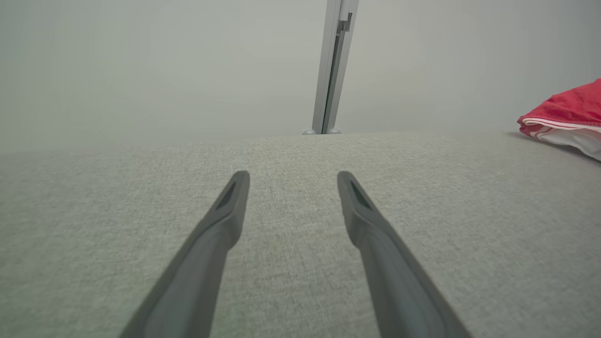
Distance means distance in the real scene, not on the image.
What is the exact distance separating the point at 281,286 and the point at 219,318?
29 millimetres

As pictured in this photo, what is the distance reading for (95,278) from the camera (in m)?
0.104

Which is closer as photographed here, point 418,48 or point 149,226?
point 149,226

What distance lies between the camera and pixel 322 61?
528mm

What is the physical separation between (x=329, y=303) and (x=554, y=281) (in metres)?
0.124

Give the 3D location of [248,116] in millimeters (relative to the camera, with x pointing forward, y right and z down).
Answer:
(550, -125, -105)

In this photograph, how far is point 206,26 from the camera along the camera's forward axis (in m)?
0.439

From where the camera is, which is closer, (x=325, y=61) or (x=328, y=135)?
(x=328, y=135)

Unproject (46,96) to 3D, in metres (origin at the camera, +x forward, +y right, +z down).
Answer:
(0.431, -0.507, -0.126)

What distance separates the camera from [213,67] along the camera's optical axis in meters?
0.479

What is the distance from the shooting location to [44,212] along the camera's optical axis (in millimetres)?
139

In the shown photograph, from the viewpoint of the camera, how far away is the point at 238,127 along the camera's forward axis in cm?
55.7

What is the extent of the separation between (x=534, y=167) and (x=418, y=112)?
0.468 metres

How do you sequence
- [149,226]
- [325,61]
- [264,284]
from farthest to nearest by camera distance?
1. [325,61]
2. [149,226]
3. [264,284]

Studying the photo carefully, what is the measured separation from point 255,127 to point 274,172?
0.394m

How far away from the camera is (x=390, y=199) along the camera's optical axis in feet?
0.555

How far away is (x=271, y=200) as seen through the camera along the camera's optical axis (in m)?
0.163

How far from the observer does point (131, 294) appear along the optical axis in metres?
0.100

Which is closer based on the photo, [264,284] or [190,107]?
[264,284]

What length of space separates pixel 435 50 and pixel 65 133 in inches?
34.79

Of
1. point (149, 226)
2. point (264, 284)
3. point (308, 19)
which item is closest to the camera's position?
point (264, 284)

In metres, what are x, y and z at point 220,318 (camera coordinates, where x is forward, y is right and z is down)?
(0.094, -0.034, 0.066)

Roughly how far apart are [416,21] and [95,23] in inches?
25.84
